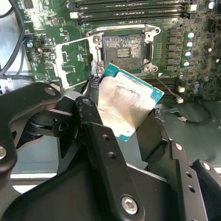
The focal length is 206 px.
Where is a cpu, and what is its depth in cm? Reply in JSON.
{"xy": [125, 103], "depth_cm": 14.5}
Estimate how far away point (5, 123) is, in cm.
7.1
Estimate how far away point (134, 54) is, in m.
0.295
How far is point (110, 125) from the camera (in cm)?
15.5
